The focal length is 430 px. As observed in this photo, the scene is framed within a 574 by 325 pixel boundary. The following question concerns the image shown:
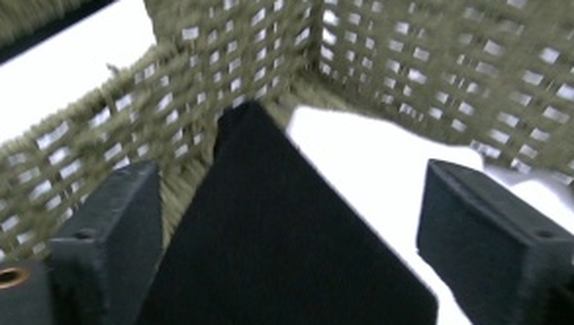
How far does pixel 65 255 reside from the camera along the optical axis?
6.4cm

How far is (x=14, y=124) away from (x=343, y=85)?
0.190 meters

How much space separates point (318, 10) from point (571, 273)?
16.4cm

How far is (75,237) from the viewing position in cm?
6.5

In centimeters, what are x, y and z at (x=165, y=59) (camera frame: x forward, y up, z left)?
(15.5, 3.8, 4.5)

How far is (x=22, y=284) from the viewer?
0.061m

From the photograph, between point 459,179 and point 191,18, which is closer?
point 459,179

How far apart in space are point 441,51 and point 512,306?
0.417 feet

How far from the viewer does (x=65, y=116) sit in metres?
0.135

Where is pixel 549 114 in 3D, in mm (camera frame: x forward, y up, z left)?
(163, 18, -96)

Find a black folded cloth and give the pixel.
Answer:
(273, 288)

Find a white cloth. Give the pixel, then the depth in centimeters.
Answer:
[388,163], 18.1 centimeters

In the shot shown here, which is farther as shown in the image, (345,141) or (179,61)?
(345,141)

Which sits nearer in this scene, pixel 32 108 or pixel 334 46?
pixel 334 46

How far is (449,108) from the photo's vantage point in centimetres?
19.1

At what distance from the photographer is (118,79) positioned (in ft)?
0.472

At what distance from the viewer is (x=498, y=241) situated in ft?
0.247

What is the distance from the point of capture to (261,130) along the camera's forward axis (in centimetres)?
14.7

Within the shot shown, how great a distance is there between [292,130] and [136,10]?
0.184m
